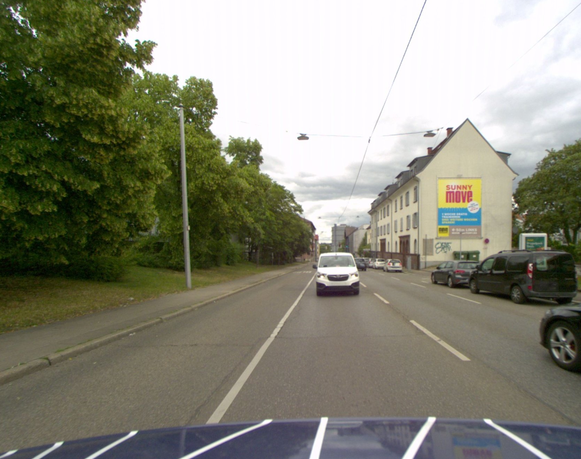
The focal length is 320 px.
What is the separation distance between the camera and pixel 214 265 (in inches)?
1008

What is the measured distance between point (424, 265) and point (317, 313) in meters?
28.6

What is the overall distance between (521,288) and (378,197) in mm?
59511

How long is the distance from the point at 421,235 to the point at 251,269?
18940 mm

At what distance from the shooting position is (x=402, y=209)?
43.9m

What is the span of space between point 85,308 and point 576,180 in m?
40.5

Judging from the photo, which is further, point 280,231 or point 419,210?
point 280,231

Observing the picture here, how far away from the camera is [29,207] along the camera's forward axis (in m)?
7.63

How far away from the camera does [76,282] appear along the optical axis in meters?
13.5

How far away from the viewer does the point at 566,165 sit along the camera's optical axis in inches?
1182

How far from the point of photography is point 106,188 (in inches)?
340

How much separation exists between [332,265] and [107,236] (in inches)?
328

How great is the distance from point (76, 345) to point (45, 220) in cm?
368

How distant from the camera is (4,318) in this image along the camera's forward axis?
7.99 m

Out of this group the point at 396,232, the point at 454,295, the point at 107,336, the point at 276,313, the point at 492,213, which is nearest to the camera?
the point at 107,336

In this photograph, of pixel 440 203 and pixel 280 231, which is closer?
pixel 440 203

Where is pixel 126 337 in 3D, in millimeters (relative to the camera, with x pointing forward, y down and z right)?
(6938, 2297, -3378)

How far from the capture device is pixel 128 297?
1170 centimetres

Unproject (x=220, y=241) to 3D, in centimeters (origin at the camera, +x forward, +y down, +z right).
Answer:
(2470, 100, -506)

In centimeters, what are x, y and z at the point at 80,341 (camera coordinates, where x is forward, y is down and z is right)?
(659, 224, -406)

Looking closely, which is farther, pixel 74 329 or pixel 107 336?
pixel 74 329

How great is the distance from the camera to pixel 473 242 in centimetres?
3348

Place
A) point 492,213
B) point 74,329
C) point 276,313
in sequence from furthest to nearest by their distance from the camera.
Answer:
1. point 492,213
2. point 276,313
3. point 74,329
